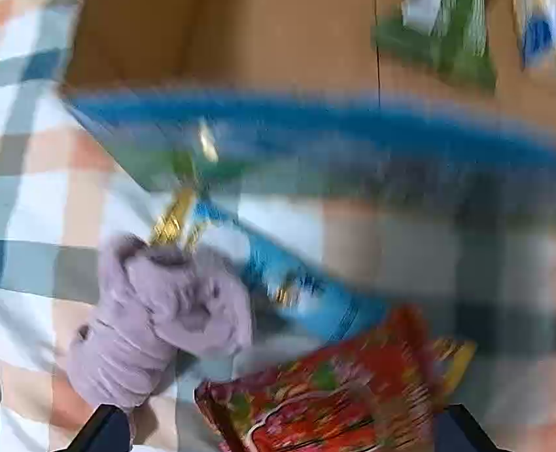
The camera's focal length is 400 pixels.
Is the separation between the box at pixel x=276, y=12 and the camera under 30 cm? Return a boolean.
true
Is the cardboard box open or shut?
Open
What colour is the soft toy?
Lilac
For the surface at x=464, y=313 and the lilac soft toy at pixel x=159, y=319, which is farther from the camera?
It's the surface at x=464, y=313.
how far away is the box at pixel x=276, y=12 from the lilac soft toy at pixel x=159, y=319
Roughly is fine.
20 cm or so.
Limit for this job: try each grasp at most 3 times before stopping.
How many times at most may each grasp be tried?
3 times
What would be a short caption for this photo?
Soft toy and packets beside a box
